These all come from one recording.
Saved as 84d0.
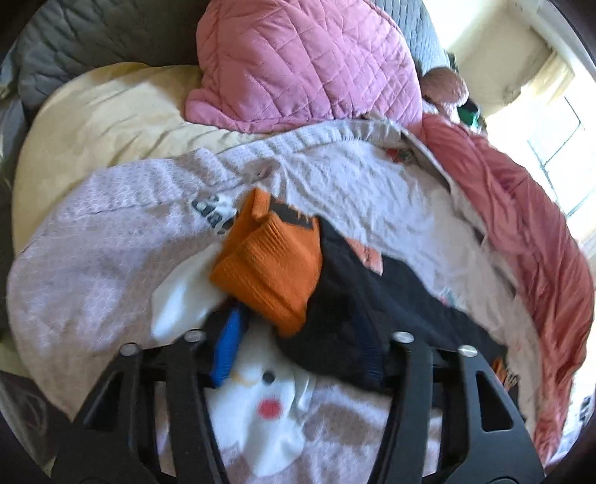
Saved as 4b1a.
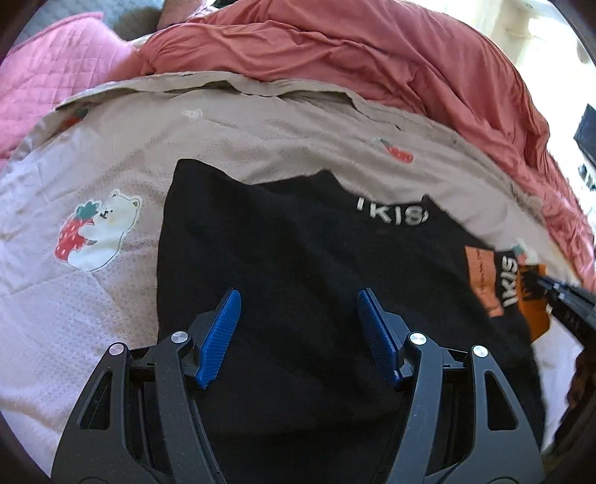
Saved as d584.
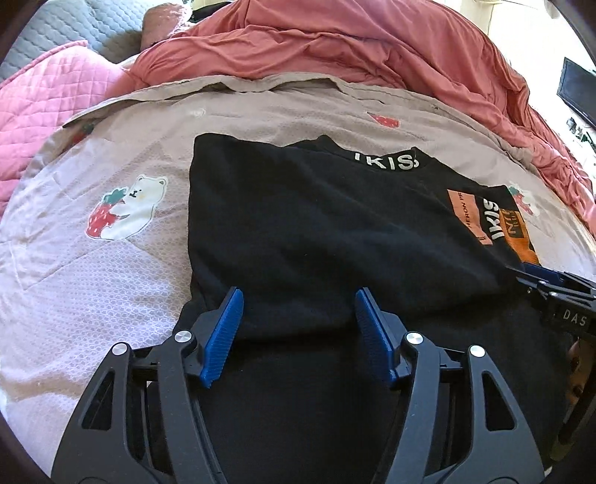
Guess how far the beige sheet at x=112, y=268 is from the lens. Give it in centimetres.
about 13.3 cm
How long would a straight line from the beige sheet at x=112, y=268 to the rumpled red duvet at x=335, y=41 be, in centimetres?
about 59.5 cm
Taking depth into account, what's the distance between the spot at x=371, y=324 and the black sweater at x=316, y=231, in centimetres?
about 6.6 cm
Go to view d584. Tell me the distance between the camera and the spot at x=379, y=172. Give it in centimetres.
about 19.9 cm
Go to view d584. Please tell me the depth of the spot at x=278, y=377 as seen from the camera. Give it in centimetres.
about 9.4 cm
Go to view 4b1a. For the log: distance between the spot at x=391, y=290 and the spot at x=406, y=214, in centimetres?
about 10.5 cm
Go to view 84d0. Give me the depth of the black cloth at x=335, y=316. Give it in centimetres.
about 12.0 cm
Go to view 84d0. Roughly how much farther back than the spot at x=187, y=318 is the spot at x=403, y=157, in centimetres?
about 31.7 cm
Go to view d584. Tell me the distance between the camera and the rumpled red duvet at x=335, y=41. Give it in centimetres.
about 38.8 cm
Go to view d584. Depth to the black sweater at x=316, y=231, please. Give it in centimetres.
about 13.6 cm
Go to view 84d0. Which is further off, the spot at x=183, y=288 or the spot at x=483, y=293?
the spot at x=483, y=293
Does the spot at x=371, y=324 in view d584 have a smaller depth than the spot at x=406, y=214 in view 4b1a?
yep
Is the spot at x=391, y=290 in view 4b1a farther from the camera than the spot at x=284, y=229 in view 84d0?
yep
